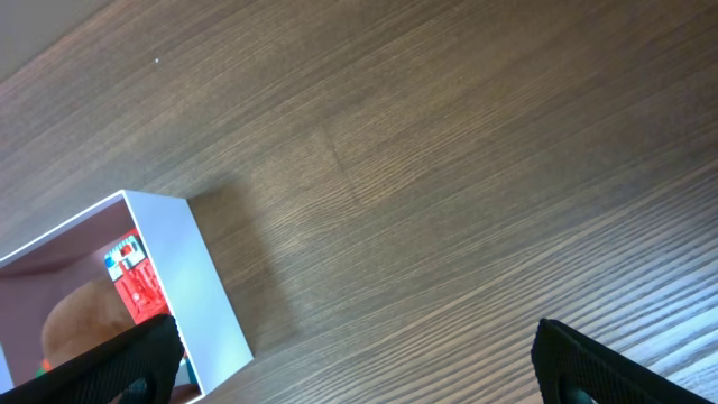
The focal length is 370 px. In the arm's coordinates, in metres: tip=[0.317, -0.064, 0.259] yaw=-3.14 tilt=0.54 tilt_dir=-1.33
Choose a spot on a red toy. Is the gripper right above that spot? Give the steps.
Red toy: at (128, 264)
Where the gripper would land: (395, 263)
Gap right in the image ~ -0.243 m
Gap up in the image ~ -0.002 m
Image right, in the arm's axes = (cos(yaw), sin(yaw)) = (cos(-3.14), sin(-3.14)) = (-1.000, -0.002)
Image up, in the arm's axes = (-sin(yaw), cos(yaw)) = (0.002, -1.000)
Move = gap right * image right + gap up * image up = -0.243 * (-1.000, -0.002) + (-0.002) * (0.002, -1.000) = (0.243, 0.002) m
Goal = tip + move = (0.317, -0.064) + (0.243, 0.002) = (0.560, -0.062) m
Length of the move = sqrt(0.243**2 + 0.002**2) = 0.243 m
Lined up (within 0.02 m)? 0.243 >= 0.02, so no
